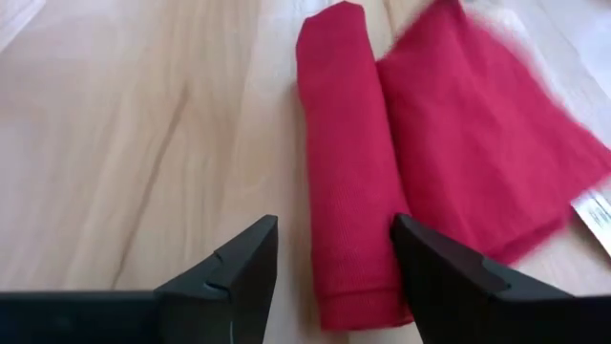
Where does the white tag at pixel 596,215 sit laterally compared with the fingertips?
Answer: Laterally, the white tag at pixel 596,215 lies away from the gripper tips by 130 millimeters to the right.
Where is the short roll at pixel 345,163 relative to my fingertips, in my own frame?
Answer: To touch the short roll at pixel 345,163, the robot must shift its gripper 2 millimeters to the right, 21 millimeters up and 4 millimeters forward.
How far away from the viewer does the white tag at pixel 596,215 sit?
Answer: The camera is separated from the white tag at pixel 596,215 by 149 millimeters.
